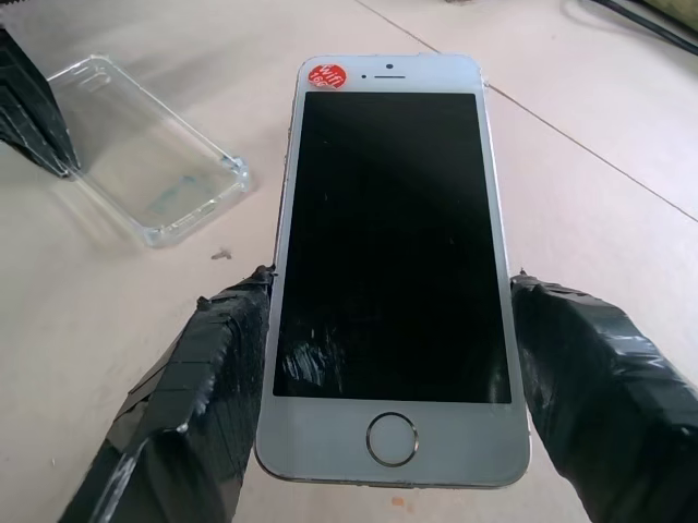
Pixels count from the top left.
Prompt: Work out whether the red sticker at <327, 76> or the white smartphone at <389, 274> is the more distant one. Use a full sentence.
Response: Given the red sticker at <327, 76> and the white smartphone at <389, 274>, the farther one from the lens is the red sticker.

Prompt: Estimate the real-world distance between the red sticker at <327, 76> and the white smartphone at <389, 274>. Use a full sentence.
Response: The white smartphone at <389, 274> lies at a distance from the red sticker at <327, 76> of about 6.6 centimetres.

Prompt: Distance of the point at <411, 447> from the lens? Use a full sentence.
Response: The depth at the point at <411, 447> is 8.4 centimetres.

Prompt: I wonder if the point at <398, 330> is further away from the camera than the point at <60, 64>.
Response: No.

Prompt: Depth reading at the point at <603, 44>? Use a full sentence.
Response: As far as I can tell, the point at <603, 44> is 30.2 centimetres from the camera.

Prompt: The point at <678, 336> is how far from the camera? Use a full sentence.
Response: Measured from the camera, the point at <678, 336> is 18.0 centimetres away.

Prompt: What's the distance to the point at <86, 447> from the camera position? Use a full sentence.
Response: The point at <86, 447> lies at roughly 14.4 centimetres from the camera.

